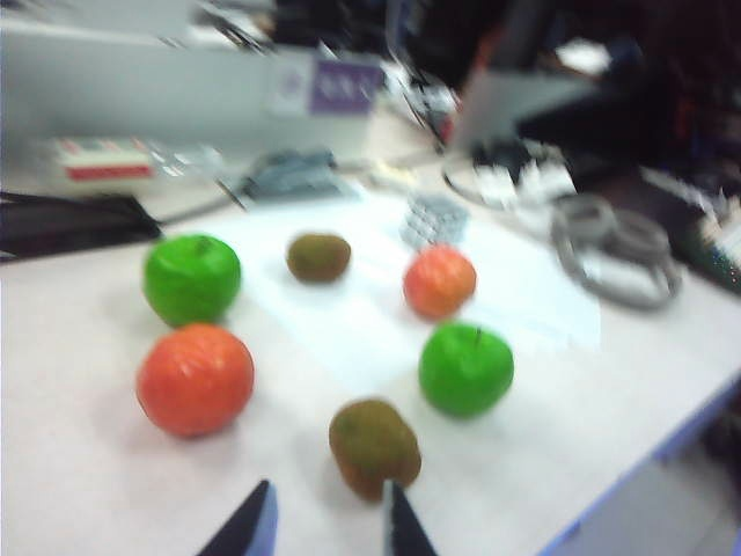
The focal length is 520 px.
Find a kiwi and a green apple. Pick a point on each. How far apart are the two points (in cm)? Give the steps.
Kiwi: at (374, 446), depth ≈ 34.6 cm
Green apple: at (467, 364), depth ≈ 40.7 cm
Difference across the image ≈ 8.4 cm
Depth difference = 40.7 - 34.6 = 6.1 cm
Distance = √(difference across the image² + depth difference²) = √(8.4² + 6.1²) = 10.4 cm
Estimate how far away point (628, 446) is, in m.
0.469
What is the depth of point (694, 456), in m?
1.429
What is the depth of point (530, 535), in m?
0.374
